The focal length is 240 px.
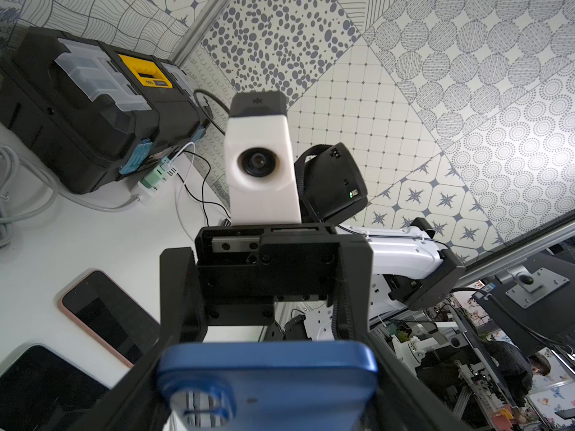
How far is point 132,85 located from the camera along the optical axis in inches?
16.77

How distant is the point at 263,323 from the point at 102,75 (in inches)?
17.74

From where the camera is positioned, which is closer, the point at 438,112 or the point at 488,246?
the point at 438,112

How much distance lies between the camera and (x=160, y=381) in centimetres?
7.1

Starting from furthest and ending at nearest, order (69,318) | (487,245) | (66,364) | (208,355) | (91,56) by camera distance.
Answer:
(487,245) > (91,56) > (69,318) > (66,364) > (208,355)

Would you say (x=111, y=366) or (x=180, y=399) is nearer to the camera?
(x=180, y=399)

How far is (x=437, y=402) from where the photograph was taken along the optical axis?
0.229 ft

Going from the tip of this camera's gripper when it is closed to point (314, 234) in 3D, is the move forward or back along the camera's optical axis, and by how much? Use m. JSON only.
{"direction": "forward", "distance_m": 0.067}

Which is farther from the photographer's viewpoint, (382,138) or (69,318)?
(382,138)

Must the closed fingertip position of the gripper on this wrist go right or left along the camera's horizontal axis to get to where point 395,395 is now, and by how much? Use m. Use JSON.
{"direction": "right", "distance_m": 0.038}

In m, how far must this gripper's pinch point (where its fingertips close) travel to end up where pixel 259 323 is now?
0.093

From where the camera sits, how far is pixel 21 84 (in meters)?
0.334

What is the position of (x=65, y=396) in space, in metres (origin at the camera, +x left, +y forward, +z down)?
(0.267, 0.272, 0.204)

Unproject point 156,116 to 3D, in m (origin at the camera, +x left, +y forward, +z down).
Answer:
(0.251, 0.441, -0.177)

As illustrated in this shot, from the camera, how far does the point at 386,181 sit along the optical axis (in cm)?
73.8

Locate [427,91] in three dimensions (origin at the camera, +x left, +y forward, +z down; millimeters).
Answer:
(-361, 654, -303)

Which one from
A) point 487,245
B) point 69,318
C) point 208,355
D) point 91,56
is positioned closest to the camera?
point 208,355

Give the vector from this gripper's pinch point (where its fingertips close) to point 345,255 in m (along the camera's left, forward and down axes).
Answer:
(-0.041, 0.048, -0.027)

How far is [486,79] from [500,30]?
0.096 m

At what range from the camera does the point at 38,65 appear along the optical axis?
328 millimetres

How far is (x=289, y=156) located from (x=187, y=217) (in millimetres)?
574

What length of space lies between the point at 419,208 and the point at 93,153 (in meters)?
0.801

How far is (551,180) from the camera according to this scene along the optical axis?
67.6cm

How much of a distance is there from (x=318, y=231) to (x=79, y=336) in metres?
0.378

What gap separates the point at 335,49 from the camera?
0.664 m

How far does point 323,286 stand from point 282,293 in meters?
0.030

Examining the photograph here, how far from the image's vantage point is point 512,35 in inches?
23.34
